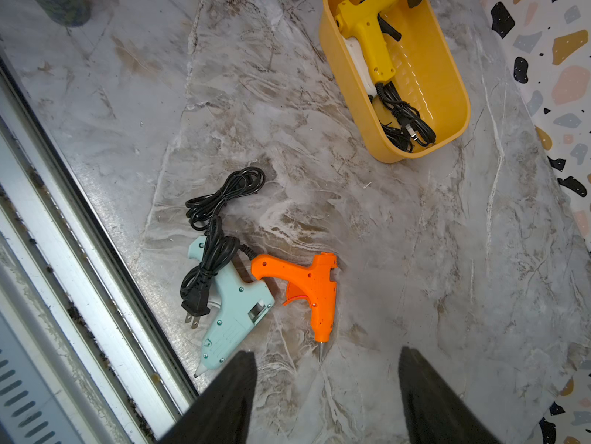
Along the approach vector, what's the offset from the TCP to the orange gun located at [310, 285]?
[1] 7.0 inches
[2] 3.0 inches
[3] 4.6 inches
1
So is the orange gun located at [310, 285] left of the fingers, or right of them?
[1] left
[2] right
1
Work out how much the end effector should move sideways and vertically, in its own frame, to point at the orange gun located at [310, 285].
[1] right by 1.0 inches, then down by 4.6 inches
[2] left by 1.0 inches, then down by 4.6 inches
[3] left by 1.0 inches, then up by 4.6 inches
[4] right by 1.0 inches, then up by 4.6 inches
2
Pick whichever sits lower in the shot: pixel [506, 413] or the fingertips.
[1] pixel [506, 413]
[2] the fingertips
1
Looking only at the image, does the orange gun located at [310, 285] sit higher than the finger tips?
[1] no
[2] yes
2
